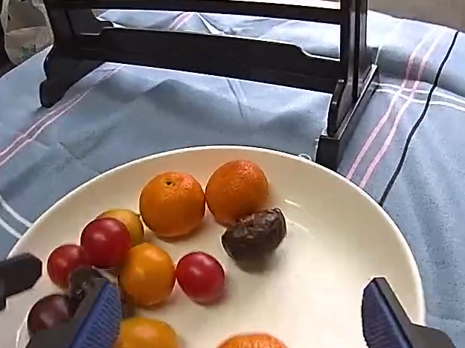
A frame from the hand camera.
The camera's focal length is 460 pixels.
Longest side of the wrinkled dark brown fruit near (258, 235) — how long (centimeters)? Roughly 4.1 cm.
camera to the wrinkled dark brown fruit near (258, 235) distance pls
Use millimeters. Roughly 275 mm.
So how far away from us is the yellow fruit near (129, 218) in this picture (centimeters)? Roughly 28.6 cm.
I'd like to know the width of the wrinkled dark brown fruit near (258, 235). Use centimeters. Roughly 2.8 cm.
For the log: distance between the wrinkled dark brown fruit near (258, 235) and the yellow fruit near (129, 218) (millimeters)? Roughly 83 mm.
